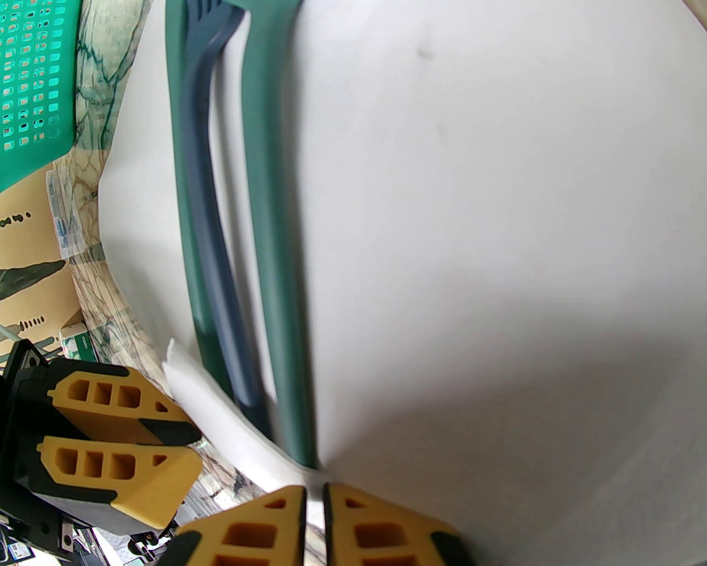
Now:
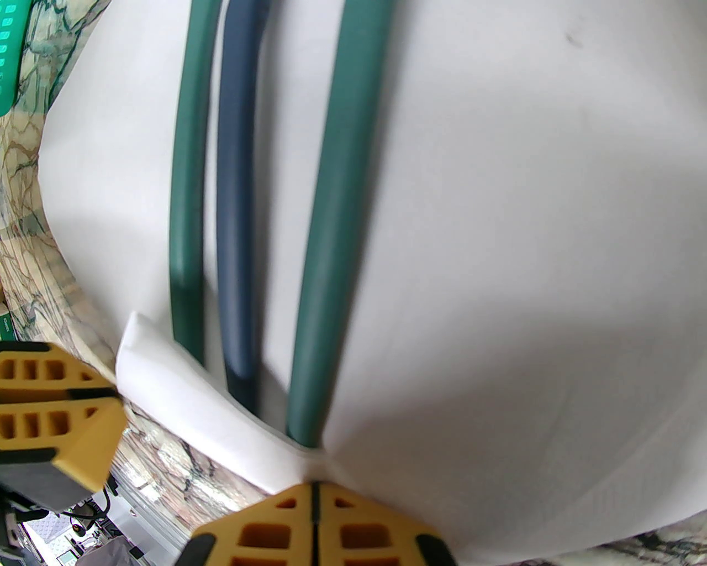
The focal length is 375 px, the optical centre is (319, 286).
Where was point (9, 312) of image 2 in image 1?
[87, 330]
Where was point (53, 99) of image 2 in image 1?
[105, 144]
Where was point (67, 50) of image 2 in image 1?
[109, 101]
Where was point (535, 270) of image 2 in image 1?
[465, 308]
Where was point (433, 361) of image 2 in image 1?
[389, 392]
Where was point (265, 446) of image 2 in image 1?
[274, 458]
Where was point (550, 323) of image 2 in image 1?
[488, 363]
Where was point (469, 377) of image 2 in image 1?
[421, 410]
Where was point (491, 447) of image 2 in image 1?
[453, 480]
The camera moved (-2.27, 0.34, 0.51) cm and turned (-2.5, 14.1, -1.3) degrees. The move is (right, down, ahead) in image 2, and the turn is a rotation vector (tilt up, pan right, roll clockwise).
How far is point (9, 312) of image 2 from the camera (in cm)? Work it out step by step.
Same point in image 1: (87, 330)
Lens distortion: too large to triangulate
Depth by eye ≈ 42.0 cm
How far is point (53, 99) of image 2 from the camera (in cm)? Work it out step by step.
Same point in image 1: (105, 144)
Lens distortion: too large to triangulate
Depth by eye ≈ 11.9 cm
